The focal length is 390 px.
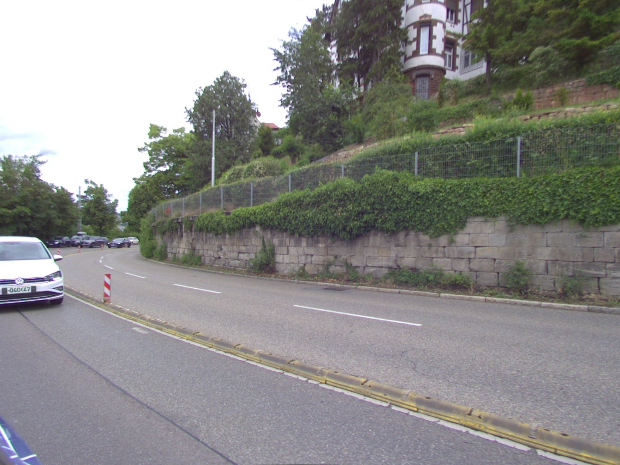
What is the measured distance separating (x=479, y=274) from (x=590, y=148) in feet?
11.7

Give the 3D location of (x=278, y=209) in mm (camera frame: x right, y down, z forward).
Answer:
(-1156, -823, 14037)

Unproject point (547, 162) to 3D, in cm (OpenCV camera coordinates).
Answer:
(553, -159, 909)

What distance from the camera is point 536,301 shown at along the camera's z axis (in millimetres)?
8350

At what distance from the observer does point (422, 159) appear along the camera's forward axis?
11014 millimetres

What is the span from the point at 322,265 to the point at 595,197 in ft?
24.6

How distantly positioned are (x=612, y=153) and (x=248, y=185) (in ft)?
41.0

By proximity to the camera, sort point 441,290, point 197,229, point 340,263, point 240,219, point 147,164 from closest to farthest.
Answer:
point 441,290 < point 340,263 < point 240,219 < point 197,229 < point 147,164

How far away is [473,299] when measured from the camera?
9.10 m

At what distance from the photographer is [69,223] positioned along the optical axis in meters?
56.3

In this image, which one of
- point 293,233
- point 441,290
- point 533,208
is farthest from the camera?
point 293,233

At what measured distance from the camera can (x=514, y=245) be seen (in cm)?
900

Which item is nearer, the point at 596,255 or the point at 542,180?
the point at 596,255

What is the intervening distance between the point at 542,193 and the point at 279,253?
8709 millimetres

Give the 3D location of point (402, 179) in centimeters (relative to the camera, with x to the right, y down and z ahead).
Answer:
(249, -138, 1055)

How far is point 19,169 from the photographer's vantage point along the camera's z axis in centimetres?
5444

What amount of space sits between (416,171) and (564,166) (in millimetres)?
3398

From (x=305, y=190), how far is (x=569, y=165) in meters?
8.08

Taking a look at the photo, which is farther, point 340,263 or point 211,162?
point 211,162

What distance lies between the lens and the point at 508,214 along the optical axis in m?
9.05

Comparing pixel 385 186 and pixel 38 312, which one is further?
pixel 385 186

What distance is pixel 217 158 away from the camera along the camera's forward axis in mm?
29743

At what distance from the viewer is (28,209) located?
4631cm
